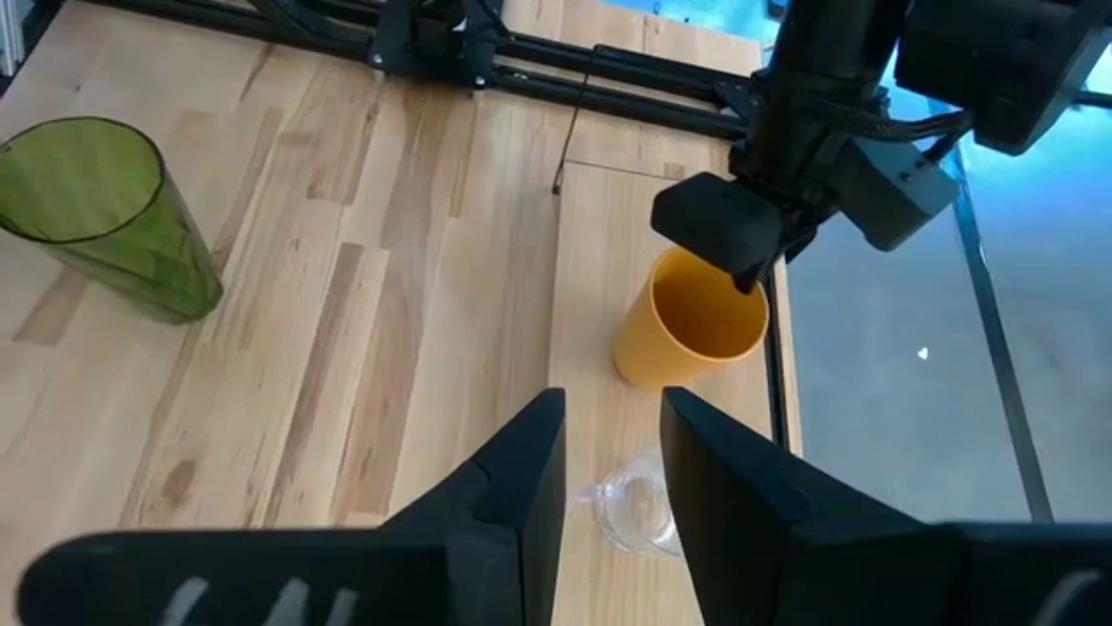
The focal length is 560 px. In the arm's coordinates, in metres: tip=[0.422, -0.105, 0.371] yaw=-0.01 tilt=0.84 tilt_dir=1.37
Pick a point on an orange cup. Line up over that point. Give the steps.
Orange cup: pixel (697, 324)
Going straight down, the gripper lands at: (477, 549)
Error right in the image ≈ 0.154 m
Error up in the image ≈ 0.163 m
Image right, in the arm's axes = (cos(yaw), sin(yaw)) = (cos(-0.01), sin(-0.01)) = (1.000, -0.010)
Image up, in the arm's axes = (-sin(yaw), cos(yaw)) = (0.010, 1.000)
Move = error right × image right + error up × image up = 0.154 × (1.000, -0.010) + 0.163 × (0.010, 1.000) = (0.156, 0.161) m
Goal = tip + move = (0.422, -0.105) + (0.156, 0.161) = (0.578, 0.056) m
Distance to move = √(0.156² + 0.161²) = 0.224 m
Lined up already (within 0.02 m)? 0.224 ≥ 0.02, so no
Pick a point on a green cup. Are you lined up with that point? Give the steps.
Green cup: pixel (91, 199)
Going straight down, the gripper lands at: (477, 549)
Error right in the image ≈ -0.285 m
Error up in the image ≈ 0.205 m
Image right, in the arm's axes = (cos(yaw), sin(yaw)) = (cos(-0.01), sin(-0.01)) = (1.000, -0.010)
Image up, in the arm's axes = (-sin(yaw), cos(yaw)) = (0.010, 1.000)
Move = error right × image right + error up × image up = -0.285 × (1.000, -0.010) + 0.205 × (0.010, 1.000) = (-0.283, 0.208) m
Goal = tip + move = (0.422, -0.105) + (-0.283, 0.208) = (0.139, 0.103) m
Distance to move = √((-0.283)² + 0.208²) = 0.351 m
Lined up (within 0.02 m)? 0.351 ≥ 0.02, so no
